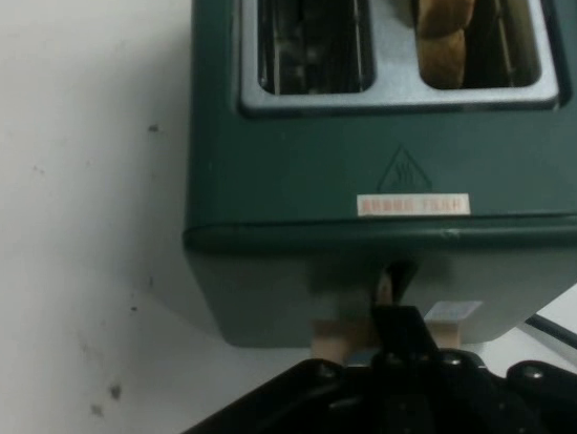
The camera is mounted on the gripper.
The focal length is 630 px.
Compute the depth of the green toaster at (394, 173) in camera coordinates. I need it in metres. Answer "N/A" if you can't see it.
0.175 meters.

